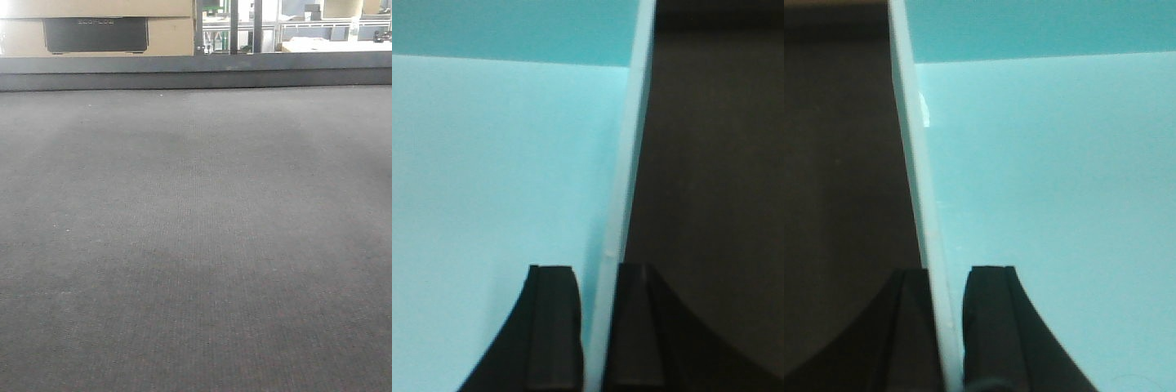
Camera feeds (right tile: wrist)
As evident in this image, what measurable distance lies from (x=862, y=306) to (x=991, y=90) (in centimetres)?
33.9

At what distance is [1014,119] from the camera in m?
0.23

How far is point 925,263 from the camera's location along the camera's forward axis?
10.8 centimetres

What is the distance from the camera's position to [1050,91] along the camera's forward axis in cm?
23.8

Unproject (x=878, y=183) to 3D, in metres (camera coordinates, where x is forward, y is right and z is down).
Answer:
(0.582, -0.145, -0.018)

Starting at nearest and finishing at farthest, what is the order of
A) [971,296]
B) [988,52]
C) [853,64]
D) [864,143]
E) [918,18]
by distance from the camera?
[971,296] < [918,18] < [988,52] < [864,143] < [853,64]

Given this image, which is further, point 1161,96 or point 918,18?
point 1161,96

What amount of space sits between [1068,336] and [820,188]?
1.474 ft

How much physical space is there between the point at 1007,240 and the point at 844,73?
584mm

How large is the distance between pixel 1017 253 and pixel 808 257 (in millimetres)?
377

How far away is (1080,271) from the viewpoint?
0.21 meters

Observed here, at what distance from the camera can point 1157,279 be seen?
22.2 cm

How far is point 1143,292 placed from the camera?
0.22 meters

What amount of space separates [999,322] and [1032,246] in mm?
127

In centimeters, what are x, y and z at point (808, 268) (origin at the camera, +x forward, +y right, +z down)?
(49.7, -20.9, 8.8)

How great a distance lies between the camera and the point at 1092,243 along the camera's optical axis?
219mm

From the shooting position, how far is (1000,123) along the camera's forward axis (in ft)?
0.75

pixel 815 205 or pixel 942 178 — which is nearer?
pixel 942 178

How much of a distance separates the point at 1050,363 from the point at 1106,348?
0.490ft

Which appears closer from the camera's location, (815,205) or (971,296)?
(971,296)

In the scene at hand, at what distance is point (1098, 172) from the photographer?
0.23 metres

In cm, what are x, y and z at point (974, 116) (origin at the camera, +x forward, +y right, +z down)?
(22.8, -0.3, -4.4)

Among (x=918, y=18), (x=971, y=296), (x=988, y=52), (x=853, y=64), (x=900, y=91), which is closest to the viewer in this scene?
(x=971, y=296)
